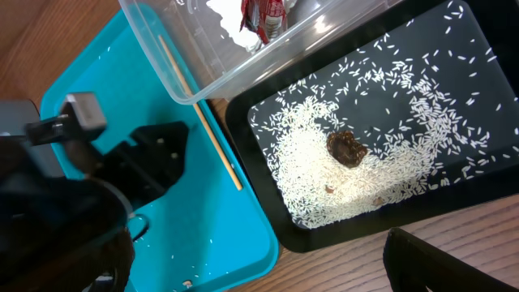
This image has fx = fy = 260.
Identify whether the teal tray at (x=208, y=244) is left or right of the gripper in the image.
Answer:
left
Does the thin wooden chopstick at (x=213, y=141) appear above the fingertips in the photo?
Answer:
yes
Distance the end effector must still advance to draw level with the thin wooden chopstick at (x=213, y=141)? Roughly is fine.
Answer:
24 cm
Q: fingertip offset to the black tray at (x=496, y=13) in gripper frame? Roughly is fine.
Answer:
right by 21 cm, up by 8 cm, forward by 19 cm
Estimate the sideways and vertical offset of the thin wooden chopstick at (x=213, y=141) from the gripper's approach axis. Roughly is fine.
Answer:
left by 6 cm, down by 7 cm
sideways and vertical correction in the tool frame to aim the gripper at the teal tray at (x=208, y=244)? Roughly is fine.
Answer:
left by 7 cm, down by 21 cm
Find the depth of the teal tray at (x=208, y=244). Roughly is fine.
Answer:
37 cm
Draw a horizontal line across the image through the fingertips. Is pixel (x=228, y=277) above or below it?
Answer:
below
